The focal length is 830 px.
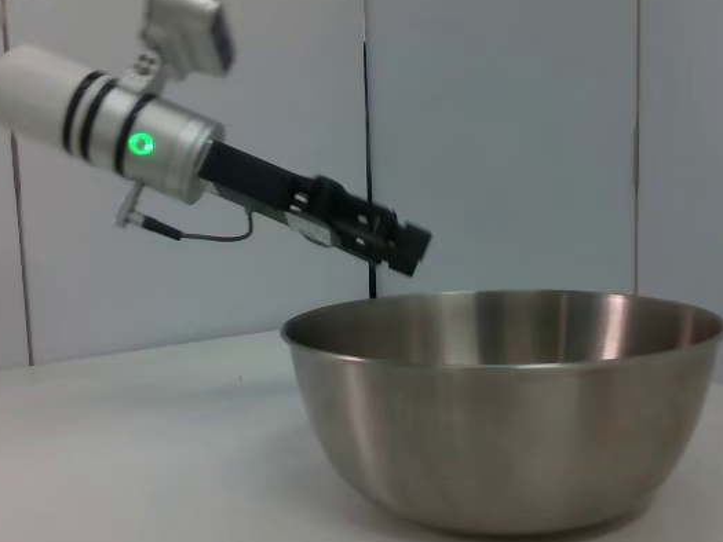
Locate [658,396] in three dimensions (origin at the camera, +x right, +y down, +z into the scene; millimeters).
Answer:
(122, 52, 341)

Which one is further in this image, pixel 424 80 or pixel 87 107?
pixel 424 80

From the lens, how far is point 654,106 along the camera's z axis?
2.212 ft

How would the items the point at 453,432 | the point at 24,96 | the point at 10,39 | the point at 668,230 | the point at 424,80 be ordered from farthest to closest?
the point at 424,80
the point at 10,39
the point at 668,230
the point at 24,96
the point at 453,432

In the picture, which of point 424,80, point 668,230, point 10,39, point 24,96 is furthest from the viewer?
point 424,80

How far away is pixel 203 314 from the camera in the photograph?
0.915 metres

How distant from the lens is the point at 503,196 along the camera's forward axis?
2.744 ft

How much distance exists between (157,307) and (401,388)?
1.924 feet

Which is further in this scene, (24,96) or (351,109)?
(351,109)

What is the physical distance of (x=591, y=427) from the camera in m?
0.336

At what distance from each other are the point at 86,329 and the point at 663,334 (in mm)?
590

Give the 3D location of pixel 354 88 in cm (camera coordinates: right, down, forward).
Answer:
(-0.8, -21.9, 100.6)

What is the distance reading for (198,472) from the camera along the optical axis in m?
0.487

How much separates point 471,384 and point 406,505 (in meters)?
0.078

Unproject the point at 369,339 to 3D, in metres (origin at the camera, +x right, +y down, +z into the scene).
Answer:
(0.005, 0.042, 0.508)

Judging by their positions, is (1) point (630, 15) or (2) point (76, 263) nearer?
(1) point (630, 15)

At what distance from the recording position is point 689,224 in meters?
0.657

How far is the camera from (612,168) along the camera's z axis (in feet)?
2.350

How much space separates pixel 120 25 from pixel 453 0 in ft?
1.106

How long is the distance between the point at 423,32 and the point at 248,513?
643mm

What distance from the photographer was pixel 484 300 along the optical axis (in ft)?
1.724

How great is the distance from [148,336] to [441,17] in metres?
0.458

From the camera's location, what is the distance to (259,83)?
3.057 feet
